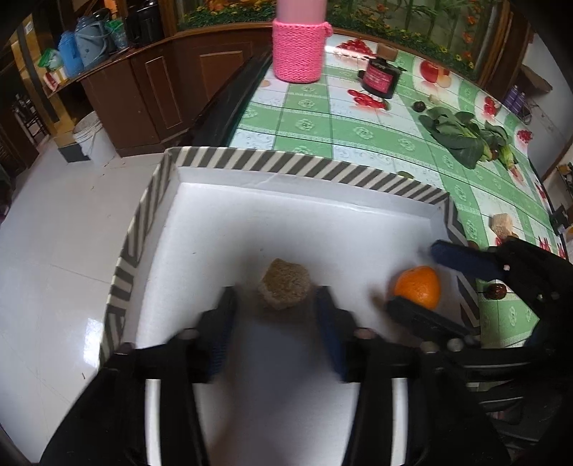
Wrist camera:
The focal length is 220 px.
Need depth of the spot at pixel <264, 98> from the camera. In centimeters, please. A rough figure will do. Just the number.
24
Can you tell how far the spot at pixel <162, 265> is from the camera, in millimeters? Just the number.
130
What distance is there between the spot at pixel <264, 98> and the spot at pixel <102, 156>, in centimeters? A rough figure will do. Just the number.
162
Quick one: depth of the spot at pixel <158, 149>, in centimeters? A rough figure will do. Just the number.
122
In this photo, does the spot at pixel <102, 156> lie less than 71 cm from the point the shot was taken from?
no
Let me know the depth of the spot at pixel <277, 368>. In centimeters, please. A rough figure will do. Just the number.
11
